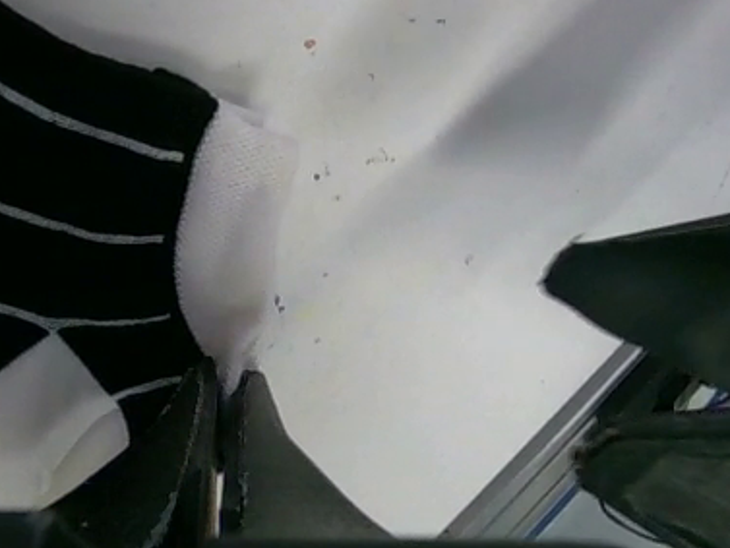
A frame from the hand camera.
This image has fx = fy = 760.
depth at the point at (275, 357) (cm) = 20
3D distance between the point at (450, 130) and the point at (318, 37) (cm) = 6
distance from camera to the point at (318, 37) (cm) = 16
front-most of the point at (119, 45), the point at (84, 438) = point at (119, 45)
the point at (450, 130) depth from viewpoint (cm) = 20
